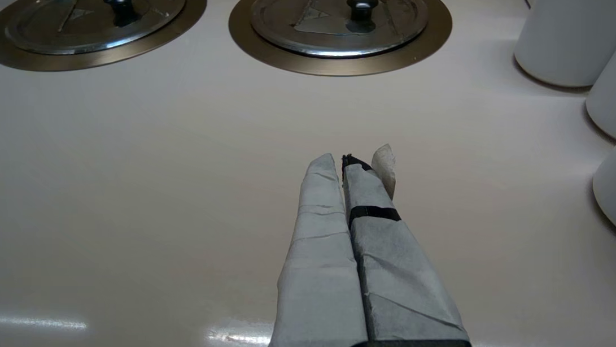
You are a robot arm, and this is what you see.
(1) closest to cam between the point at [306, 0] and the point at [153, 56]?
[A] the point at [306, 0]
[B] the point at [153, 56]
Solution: [B]
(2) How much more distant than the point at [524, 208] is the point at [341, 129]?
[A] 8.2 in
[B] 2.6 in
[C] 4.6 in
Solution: [B]
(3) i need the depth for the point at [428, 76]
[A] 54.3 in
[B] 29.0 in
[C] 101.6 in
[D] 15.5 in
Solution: [D]
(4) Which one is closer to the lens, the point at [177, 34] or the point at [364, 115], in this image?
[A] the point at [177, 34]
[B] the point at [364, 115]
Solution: [B]
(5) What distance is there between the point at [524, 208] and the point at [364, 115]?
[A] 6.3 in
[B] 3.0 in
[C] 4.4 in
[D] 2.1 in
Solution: [A]
